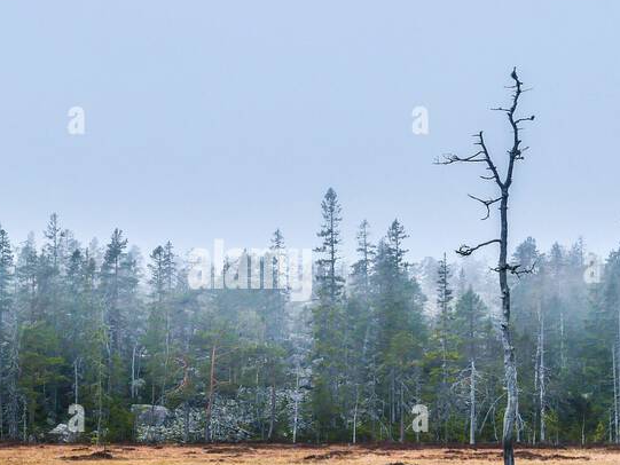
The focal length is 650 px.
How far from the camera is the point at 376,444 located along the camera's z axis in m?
51.7

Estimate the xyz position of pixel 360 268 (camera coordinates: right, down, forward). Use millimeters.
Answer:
(5933, 4831, 80871)

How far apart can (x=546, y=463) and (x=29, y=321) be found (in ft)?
164

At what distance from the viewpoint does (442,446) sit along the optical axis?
50.6m

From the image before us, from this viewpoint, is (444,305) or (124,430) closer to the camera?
(124,430)

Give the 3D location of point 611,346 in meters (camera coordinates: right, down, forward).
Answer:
(31.28, 12.38, 70.46)

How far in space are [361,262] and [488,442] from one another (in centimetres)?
2944

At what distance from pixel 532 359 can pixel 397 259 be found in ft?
56.3

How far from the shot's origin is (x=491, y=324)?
6217 centimetres

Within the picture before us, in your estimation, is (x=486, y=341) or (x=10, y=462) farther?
(x=486, y=341)

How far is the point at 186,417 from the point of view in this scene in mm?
56017

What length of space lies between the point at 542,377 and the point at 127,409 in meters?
40.2

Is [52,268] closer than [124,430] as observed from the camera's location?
No

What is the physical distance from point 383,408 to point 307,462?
2834 cm

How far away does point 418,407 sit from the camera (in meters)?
55.0

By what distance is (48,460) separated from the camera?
3389 centimetres

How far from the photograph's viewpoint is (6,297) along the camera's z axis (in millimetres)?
63033

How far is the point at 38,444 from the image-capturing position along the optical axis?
47.0 meters

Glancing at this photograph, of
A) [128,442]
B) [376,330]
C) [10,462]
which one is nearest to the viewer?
[10,462]

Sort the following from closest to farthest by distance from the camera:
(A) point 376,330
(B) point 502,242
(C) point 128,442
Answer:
(B) point 502,242, (C) point 128,442, (A) point 376,330

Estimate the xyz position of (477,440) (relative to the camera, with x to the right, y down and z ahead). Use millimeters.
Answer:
(14926, 18917, 58182)

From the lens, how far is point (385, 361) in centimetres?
6166

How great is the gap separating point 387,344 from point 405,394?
5.23m
